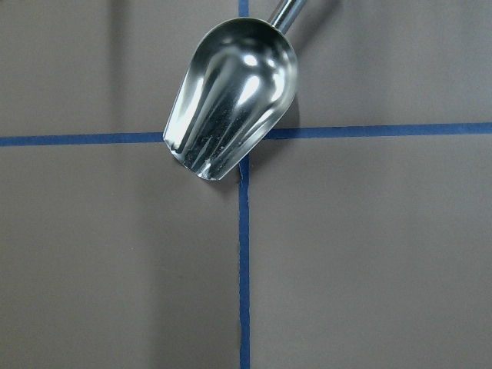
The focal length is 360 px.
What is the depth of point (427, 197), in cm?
32.6
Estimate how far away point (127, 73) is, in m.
0.360
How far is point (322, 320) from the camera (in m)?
0.333
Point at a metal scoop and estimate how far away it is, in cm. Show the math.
Position in the image: (240, 82)
Opposite edges: (201, 177), (266, 22)
Size in pixels = sqrt((266 - 201)**2 + (177 - 22)**2) = 168 px
Real size ~ 14.8 cm
Distance = focal length * real size / size in pixels = 360 * 14.8 / 168 = 31.7 cm
